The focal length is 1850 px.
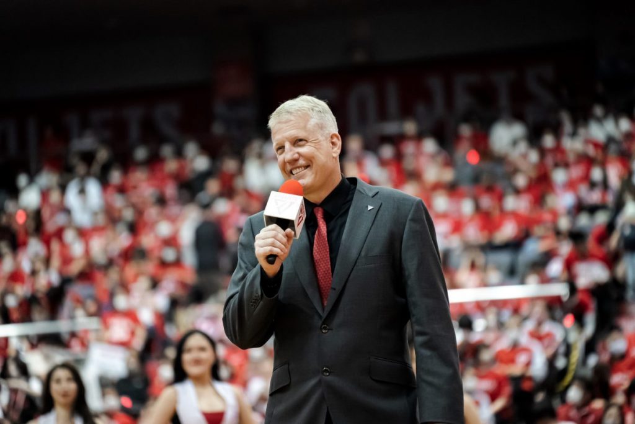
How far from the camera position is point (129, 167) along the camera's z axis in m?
33.2

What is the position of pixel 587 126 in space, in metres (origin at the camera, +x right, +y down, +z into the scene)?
(3.89, -1.22, 26.67)

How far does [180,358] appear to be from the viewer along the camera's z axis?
9.84 meters

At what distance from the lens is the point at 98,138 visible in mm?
35469

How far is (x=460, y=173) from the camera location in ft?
82.5

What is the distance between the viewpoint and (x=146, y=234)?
24.9 m

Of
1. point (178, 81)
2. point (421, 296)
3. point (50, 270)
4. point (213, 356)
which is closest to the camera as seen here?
point (421, 296)

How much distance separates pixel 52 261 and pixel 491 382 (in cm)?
1072

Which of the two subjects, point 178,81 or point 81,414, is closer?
point 81,414

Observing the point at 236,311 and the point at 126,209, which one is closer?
the point at 236,311

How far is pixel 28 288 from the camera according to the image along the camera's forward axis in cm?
2172

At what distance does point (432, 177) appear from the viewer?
24.9m

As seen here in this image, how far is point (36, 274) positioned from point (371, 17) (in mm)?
13528

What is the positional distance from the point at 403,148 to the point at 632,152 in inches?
273

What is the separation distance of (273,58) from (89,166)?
14.3 ft

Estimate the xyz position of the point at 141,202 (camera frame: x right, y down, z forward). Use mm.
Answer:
(-2558, -144, 26875)

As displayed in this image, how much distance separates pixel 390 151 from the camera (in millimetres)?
28312

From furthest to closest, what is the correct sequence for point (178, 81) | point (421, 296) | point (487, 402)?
point (178, 81) → point (487, 402) → point (421, 296)

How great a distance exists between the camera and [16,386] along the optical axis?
12812 millimetres

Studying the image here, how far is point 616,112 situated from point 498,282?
25.4ft

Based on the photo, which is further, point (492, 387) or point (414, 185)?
point (414, 185)

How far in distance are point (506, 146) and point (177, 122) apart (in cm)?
981

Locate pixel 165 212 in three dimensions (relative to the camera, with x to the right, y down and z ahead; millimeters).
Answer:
(-2115, 9, 25750)
